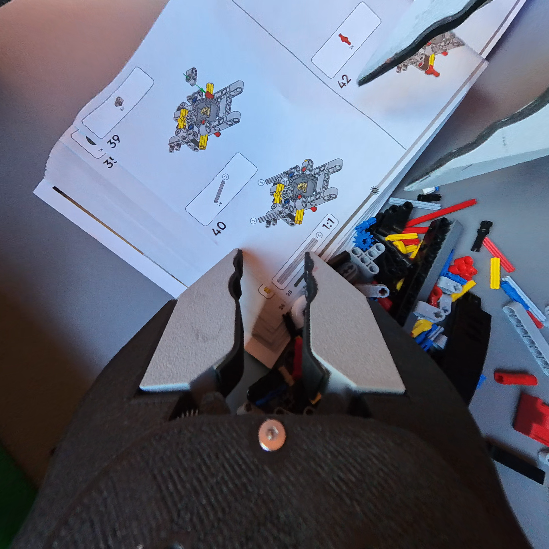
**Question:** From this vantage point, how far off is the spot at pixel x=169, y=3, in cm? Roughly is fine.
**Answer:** About 16 centimetres

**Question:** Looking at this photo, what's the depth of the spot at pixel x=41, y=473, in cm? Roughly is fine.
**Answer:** About 12 centimetres

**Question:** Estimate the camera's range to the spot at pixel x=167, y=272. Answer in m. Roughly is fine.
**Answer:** About 0.15 metres

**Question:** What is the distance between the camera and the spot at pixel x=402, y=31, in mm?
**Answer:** About 105 millimetres

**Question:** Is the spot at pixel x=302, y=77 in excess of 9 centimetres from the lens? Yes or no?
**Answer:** Yes

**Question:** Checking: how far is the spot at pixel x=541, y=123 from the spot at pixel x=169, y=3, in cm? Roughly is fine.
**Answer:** About 23 centimetres

